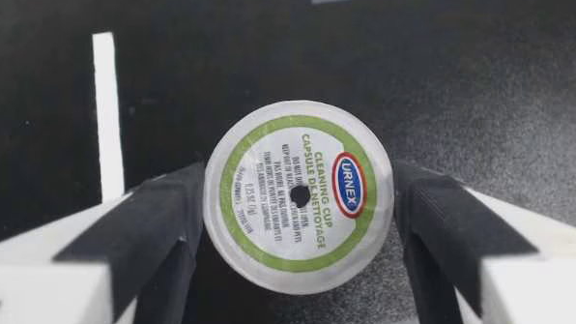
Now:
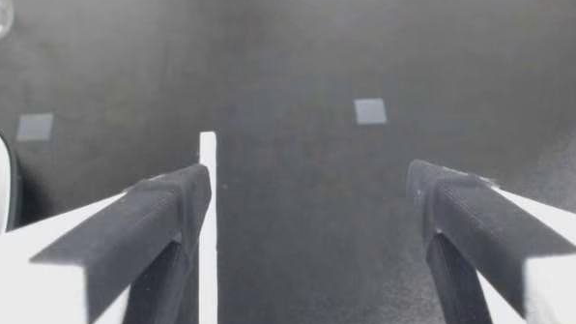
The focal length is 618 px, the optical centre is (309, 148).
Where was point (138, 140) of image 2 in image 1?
[6, 53]
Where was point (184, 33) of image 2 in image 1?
out of view
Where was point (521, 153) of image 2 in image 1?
[540, 28]
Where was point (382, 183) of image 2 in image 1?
[348, 87]
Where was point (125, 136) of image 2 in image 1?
out of view
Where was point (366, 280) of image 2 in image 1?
hidden
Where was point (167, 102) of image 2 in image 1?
out of view
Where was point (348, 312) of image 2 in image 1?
hidden
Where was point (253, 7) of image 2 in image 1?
out of view
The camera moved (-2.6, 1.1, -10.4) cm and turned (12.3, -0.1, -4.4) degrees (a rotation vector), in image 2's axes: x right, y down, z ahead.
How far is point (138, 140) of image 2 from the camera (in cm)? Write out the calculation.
Same point in image 1: (6, 53)
Lens distortion: small
With the camera's turn undone = (6, 53) rotated by (-12.3, 0.1, 4.4) degrees = (14, 164)
Parallax in x = 14 - 138 = -124 px
Pixels from centre = 14 - 309 = -295 px
Depth = (focal length * move right - pixels from centre * move ahead) / parallax = (618 * (-2.6) - (-295) * (-10.4)) / (-124) = (-1606.8 - 3068) / (-124) = -4674.8 / (-124) = 37.7 cm
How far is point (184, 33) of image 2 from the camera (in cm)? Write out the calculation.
Same point in image 1: out of view, so can't triangulate
Depth by eye ≈ 41.9 cm
